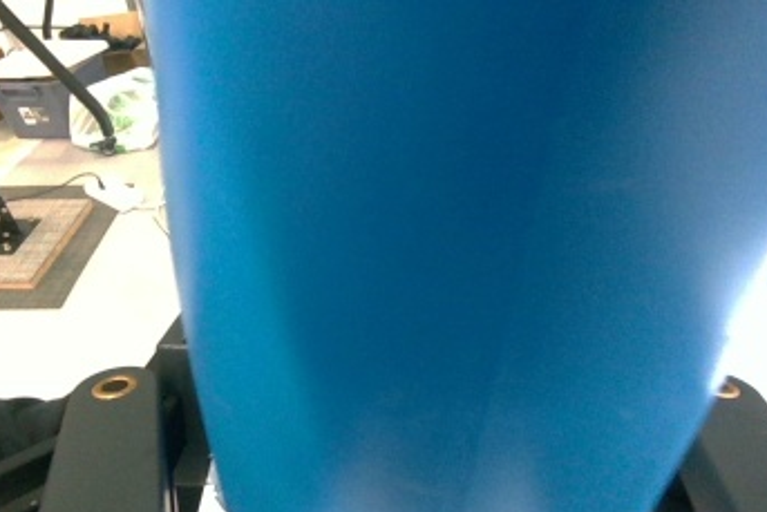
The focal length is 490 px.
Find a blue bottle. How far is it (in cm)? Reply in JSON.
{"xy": [486, 182], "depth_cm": 3.7}
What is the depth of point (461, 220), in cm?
3.9
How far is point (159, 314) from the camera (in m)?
1.265
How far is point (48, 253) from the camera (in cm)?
147.2
